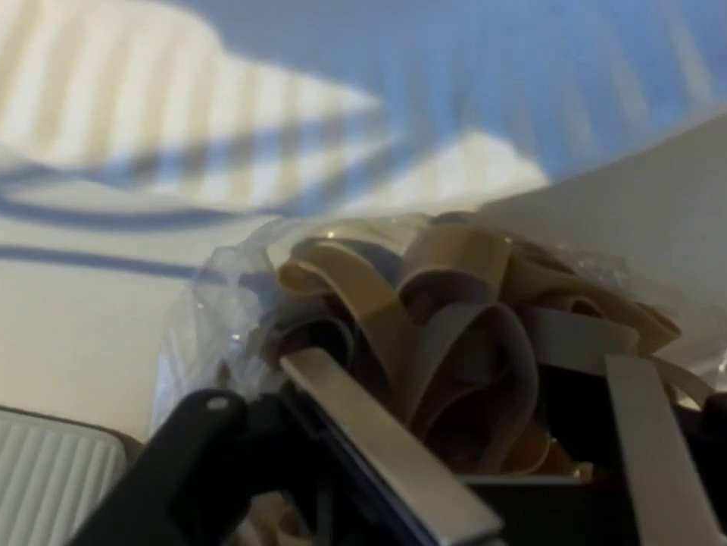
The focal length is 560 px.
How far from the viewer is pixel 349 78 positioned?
100mm

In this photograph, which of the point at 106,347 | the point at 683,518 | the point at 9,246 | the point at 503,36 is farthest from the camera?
the point at 106,347

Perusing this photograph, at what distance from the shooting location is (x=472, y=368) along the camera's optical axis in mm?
126

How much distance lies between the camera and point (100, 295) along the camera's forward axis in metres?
0.162

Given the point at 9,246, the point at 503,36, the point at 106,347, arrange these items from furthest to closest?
the point at 106,347 → the point at 9,246 → the point at 503,36

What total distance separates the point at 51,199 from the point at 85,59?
0.051 metres

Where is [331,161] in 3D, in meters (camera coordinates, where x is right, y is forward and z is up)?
(-0.006, 0.103, 0.021)

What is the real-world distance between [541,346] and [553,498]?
4.4cm

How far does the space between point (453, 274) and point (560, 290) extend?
0.030 meters

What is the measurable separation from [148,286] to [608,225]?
0.126m

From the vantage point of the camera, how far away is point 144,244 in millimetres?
146

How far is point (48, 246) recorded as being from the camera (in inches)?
5.76

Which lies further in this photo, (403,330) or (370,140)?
(403,330)

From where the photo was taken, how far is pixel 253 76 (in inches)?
3.93

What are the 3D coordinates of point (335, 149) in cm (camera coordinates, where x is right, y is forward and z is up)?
(-0.5, 10.2, 2.3)

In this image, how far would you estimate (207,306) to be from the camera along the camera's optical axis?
0.161m

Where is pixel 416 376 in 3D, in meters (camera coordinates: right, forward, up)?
(0.011, 0.120, -0.022)

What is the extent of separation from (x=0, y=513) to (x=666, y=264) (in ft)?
0.759

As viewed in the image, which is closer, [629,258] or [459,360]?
[459,360]

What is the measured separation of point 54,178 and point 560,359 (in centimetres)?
12.5

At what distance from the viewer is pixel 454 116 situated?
100mm

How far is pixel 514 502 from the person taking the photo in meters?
0.085

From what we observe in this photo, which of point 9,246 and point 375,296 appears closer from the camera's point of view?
point 375,296
